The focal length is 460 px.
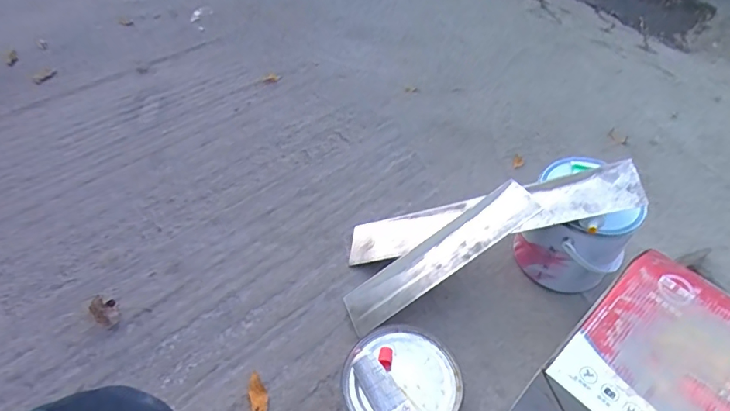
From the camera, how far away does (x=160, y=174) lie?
97.8 cm

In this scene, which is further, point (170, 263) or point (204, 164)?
point (204, 164)

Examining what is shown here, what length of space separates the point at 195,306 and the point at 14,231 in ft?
1.319

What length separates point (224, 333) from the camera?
0.742 m

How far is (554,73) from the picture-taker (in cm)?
125.4

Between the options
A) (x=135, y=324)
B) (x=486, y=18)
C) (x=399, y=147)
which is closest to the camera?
(x=135, y=324)

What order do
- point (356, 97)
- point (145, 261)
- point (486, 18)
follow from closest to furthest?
1. point (145, 261)
2. point (356, 97)
3. point (486, 18)

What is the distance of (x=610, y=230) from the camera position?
2.210 feet

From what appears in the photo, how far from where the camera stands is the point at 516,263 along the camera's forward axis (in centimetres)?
83.6

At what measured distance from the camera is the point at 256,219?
2.927ft

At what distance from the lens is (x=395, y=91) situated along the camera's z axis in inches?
46.30

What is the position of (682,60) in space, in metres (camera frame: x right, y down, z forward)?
(0.908, -0.416, 1.326)

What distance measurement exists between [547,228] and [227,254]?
1.785ft

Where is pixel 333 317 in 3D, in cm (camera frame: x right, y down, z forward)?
(-5.1, 18.4, 76.1)

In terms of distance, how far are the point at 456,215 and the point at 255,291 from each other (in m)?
0.365

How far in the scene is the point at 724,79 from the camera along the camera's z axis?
4.101 ft

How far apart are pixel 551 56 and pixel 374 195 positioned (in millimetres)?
737

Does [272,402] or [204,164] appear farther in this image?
[204,164]

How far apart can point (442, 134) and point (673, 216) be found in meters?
0.498

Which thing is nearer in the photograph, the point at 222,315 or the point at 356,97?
the point at 222,315

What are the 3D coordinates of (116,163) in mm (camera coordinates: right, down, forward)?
(-542, -92, 1012)

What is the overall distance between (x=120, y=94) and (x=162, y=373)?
2.653 ft

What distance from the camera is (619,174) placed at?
2.193 feet
